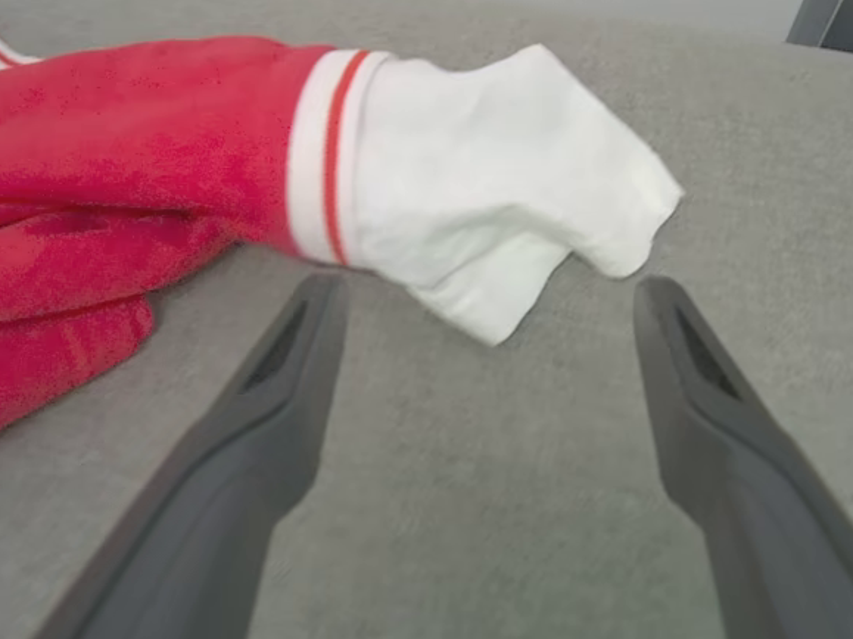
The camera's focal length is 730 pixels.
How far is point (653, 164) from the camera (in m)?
0.235
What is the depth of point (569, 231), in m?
0.215
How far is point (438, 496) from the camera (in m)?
0.190
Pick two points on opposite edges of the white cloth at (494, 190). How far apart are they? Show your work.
True size ~ 8.7 cm
Edge pixels: (425, 305), (567, 71)
Size in pixels = sqrt((567 - 425)**2 + (305 - 71)**2) = 274 px
